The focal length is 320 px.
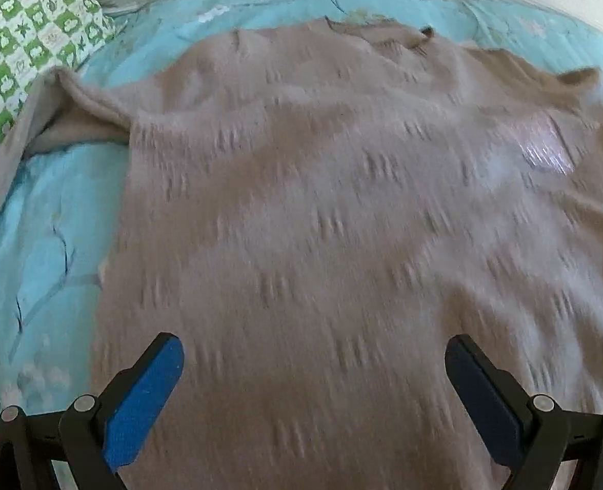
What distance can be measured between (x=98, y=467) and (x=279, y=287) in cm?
13.0

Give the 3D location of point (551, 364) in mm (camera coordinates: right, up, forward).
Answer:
(144, -70, 133)

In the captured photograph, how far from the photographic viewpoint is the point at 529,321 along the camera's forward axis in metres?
0.15

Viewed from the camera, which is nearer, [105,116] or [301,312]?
[301,312]

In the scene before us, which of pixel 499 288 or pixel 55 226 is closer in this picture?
pixel 499 288

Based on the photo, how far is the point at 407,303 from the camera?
0.16 metres

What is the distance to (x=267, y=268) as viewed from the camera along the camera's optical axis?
173 mm

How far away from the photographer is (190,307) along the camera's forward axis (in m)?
0.16

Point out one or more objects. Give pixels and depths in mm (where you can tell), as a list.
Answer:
- green-and-white checked pillow [7,69]
- turquoise floral bedspread [13,310]
- tan knitted sweater [346,218]: 187 mm

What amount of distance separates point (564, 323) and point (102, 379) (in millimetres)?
276

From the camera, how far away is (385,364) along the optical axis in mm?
143

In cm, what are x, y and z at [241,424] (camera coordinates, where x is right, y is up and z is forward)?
(-2.9, -8.5, 13.2)

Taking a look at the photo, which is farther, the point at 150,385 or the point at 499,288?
the point at 499,288

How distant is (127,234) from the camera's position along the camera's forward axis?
196 mm

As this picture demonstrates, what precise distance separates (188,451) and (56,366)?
10.0 centimetres

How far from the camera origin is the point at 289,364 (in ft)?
0.48

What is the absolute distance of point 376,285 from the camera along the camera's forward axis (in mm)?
166

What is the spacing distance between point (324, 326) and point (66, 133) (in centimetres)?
32.4
